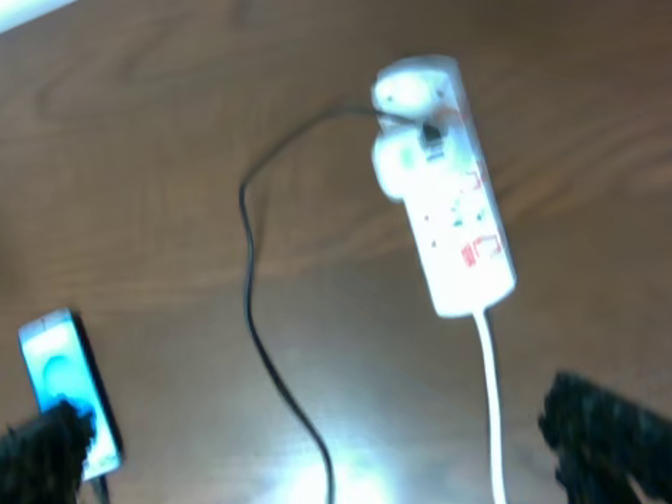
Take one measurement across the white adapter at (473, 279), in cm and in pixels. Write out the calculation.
Physical size ≈ 6.8 cm
Endpoints: (431, 292), (513, 269)
Size in pixels = √((513 − 431)² + (292 − 269)²) = 85 px
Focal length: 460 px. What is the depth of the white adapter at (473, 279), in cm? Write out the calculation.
Distance from the camera = focal length × physical size ÷ size in pixels = 460 × 6.8 ÷ 85 = 36.8 cm
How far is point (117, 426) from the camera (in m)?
0.465
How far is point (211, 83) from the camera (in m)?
0.460
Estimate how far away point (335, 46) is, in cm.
43.1
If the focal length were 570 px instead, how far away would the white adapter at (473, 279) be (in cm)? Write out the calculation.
Distance from the camera = focal length × physical size ÷ size in pixels = 570 × 6.8 ÷ 85 = 45.6 cm
